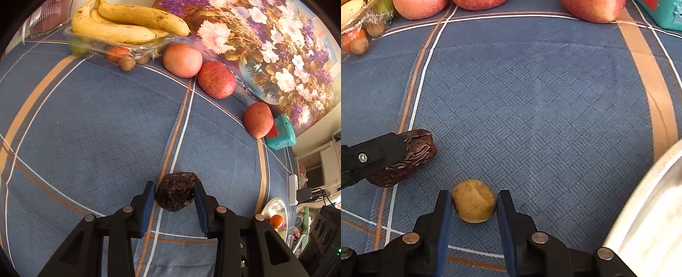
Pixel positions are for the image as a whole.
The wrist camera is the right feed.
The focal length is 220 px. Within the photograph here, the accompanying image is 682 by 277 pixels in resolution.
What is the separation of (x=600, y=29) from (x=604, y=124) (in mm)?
110

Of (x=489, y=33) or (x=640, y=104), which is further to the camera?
(x=489, y=33)

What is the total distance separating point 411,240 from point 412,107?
133 mm

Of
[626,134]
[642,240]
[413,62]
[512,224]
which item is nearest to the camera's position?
[512,224]

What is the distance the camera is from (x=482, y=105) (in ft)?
0.543

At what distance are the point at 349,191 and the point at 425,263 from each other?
0.139m

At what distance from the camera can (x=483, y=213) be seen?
0.118 meters

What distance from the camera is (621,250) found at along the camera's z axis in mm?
109

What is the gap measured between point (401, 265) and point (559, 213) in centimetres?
9.8

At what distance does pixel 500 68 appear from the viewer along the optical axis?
0.583 feet

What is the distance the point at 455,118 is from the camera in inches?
6.49

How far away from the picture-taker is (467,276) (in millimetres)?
119

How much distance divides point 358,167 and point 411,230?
0.234 feet

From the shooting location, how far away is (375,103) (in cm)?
18.4

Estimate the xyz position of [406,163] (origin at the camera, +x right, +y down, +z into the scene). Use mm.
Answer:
(-67, 16, 129)

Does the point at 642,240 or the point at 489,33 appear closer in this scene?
the point at 642,240

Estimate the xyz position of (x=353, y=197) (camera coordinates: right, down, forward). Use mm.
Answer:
(-133, 51, 147)

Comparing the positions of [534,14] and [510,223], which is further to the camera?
[534,14]

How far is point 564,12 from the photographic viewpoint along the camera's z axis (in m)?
0.207

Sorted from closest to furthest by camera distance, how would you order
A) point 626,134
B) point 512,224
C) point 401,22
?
point 512,224 < point 626,134 < point 401,22

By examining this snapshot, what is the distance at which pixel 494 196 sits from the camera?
13.9 centimetres

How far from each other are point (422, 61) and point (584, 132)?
0.529 ft

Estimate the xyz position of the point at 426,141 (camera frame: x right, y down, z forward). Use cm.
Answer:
(-5.7, 0.2, 14.0)
